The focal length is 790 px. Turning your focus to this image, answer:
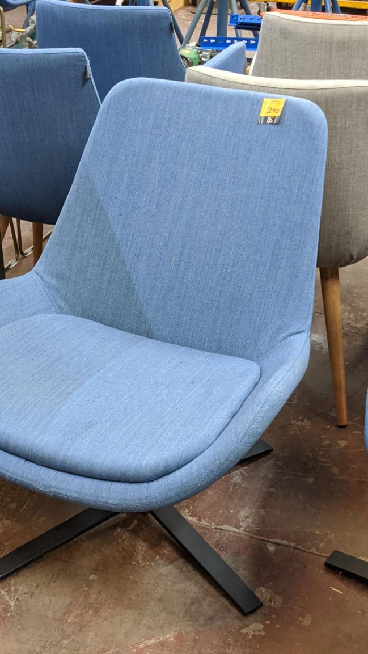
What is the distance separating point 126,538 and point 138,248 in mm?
621

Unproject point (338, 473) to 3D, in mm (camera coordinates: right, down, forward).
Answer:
(372, 355, 1893)

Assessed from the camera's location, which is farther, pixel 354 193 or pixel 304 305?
pixel 354 193

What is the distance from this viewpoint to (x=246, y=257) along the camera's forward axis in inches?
59.7

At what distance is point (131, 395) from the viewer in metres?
1.35

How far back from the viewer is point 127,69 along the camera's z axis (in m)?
2.78

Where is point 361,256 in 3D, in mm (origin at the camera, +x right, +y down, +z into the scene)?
(433, -170, 1961)

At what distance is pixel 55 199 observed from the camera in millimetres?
2219

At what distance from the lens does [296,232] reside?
1.47 metres

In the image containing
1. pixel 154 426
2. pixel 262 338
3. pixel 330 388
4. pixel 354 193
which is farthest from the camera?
pixel 330 388

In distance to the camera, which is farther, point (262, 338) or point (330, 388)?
point (330, 388)

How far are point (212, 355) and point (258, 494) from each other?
0.47 metres

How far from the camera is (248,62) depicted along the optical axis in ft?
13.0

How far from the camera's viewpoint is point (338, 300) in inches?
80.1

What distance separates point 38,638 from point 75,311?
2.19ft

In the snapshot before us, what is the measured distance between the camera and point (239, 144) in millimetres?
1530

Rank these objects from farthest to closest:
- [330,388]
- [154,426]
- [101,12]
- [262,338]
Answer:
1. [101,12]
2. [330,388]
3. [262,338]
4. [154,426]

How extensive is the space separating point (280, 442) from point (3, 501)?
71 centimetres

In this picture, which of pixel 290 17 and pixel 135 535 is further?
pixel 290 17

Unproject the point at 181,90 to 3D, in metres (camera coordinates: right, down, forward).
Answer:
(-0.01, -0.46, 1.59)

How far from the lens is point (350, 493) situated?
6.01 feet

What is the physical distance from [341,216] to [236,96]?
0.45 meters

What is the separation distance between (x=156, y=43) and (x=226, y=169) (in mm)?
1323
